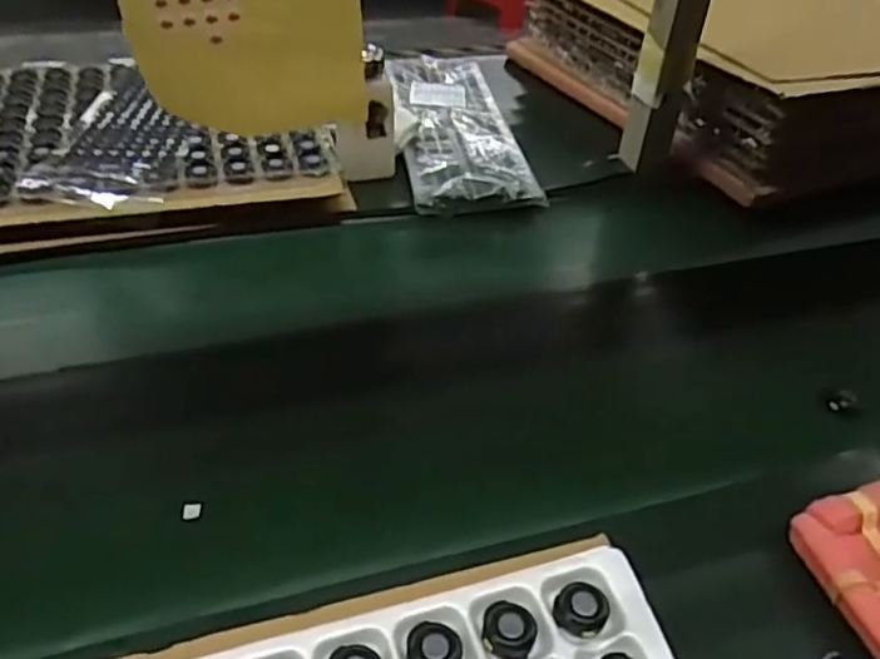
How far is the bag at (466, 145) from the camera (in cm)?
93.1
